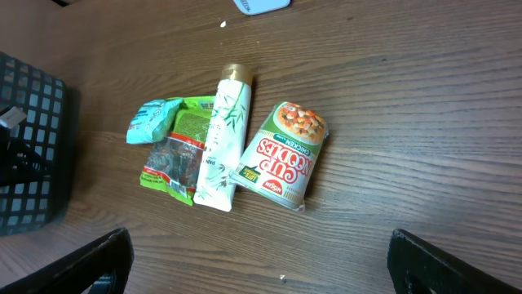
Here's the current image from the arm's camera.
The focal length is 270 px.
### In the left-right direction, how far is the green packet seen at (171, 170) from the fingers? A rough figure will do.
Left 0.14 meters.

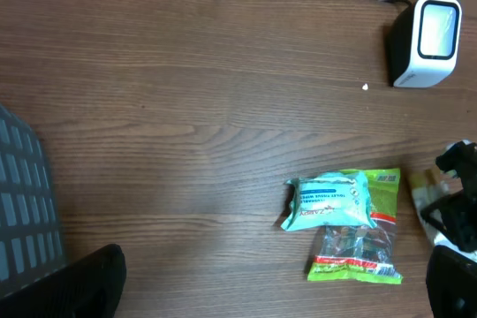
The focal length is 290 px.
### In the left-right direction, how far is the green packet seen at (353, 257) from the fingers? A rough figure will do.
Right 0.12 meters.

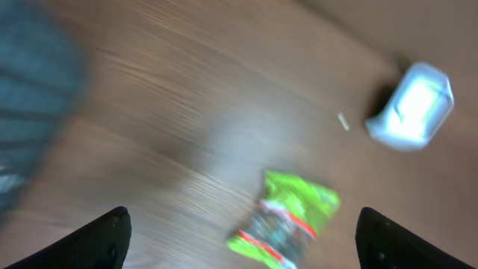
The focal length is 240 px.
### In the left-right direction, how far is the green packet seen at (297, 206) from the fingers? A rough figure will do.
Right 0.10 meters.

